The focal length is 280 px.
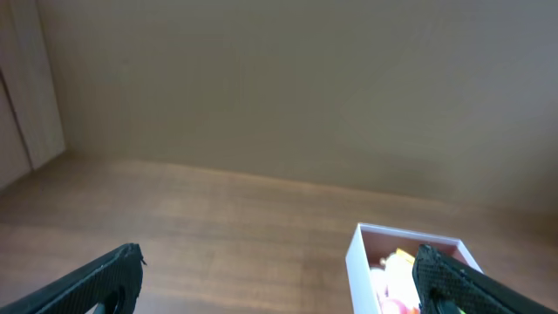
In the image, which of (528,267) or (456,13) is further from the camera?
(528,267)

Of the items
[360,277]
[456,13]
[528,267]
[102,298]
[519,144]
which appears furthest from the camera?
[519,144]

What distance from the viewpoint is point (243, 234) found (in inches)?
22.42

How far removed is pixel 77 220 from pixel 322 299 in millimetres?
479

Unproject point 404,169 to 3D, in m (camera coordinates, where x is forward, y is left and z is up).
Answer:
(0.738, -0.325, -0.031)

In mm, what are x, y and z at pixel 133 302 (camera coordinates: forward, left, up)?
(91, 47, -47)

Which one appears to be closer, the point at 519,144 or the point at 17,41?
the point at 17,41

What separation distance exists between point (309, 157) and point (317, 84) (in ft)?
0.622

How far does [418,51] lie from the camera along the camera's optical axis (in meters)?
0.591

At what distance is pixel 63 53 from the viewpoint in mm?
632

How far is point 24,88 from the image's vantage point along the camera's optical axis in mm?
602

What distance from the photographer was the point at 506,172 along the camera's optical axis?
0.731 metres

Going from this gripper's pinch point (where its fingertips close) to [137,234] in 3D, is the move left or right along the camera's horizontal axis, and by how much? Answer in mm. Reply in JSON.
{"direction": "left", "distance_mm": 267}

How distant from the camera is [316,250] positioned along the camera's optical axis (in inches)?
21.89

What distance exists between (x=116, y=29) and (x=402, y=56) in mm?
614

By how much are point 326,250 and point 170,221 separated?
1.048ft

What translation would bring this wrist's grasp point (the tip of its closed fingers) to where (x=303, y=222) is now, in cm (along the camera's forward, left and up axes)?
(52.8, -5.4, -11.0)

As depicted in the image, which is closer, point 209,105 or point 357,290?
point 357,290

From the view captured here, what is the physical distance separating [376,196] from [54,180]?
776 millimetres

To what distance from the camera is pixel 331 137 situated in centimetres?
70.1

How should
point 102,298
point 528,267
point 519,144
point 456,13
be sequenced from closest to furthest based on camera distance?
1. point 102,298
2. point 456,13
3. point 528,267
4. point 519,144

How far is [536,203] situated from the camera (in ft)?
2.560

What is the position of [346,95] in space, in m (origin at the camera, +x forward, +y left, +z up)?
(0.647, -0.153, 0.142)

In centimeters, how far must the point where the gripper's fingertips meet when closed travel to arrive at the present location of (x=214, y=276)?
42.7

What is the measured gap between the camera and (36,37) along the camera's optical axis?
23.92 inches

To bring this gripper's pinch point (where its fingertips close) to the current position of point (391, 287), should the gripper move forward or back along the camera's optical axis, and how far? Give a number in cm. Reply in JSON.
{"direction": "forward", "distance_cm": 34.1}

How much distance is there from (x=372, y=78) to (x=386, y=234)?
33.5 cm
